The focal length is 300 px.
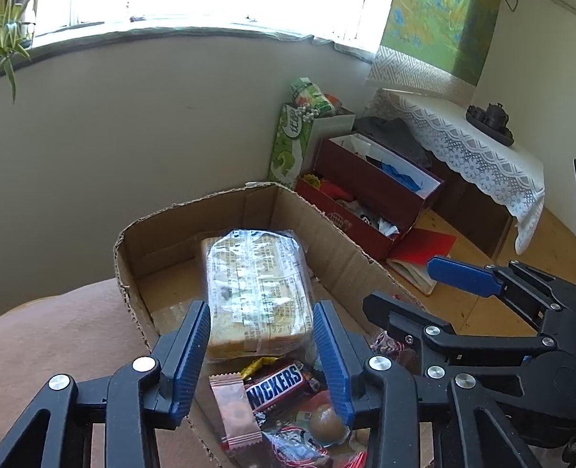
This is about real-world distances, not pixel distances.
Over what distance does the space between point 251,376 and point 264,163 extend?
0.723 metres

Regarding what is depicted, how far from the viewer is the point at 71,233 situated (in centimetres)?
52.6

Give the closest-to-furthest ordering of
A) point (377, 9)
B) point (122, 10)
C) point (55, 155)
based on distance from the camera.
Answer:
point (55, 155), point (122, 10), point (377, 9)

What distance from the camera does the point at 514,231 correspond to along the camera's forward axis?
1.040 m

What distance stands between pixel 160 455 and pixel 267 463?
2.94 inches

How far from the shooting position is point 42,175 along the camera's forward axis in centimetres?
41.0

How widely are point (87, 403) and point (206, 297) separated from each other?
14.7 cm

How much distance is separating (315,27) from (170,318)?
1860 millimetres

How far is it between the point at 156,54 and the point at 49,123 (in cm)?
24.0

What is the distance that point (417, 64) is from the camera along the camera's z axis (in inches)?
38.38

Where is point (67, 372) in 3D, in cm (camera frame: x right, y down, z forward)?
(-16.7, 10.9, 16.2)

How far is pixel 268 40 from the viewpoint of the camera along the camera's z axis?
0.583 m

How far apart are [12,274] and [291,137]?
0.790 m

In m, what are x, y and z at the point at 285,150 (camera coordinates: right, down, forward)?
(-0.006, -0.231, 0.799)

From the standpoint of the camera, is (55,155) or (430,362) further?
(55,155)

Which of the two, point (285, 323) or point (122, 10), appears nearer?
point (285, 323)

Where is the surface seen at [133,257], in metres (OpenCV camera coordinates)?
(-0.132, 0.021, 0.227)

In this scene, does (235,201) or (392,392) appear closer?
(392,392)

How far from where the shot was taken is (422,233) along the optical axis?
0.787 meters

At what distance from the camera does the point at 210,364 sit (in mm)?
200

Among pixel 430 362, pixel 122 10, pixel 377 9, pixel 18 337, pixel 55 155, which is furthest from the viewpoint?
pixel 377 9

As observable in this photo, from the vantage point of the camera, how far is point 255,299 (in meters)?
0.205

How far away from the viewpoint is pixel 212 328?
18.6cm
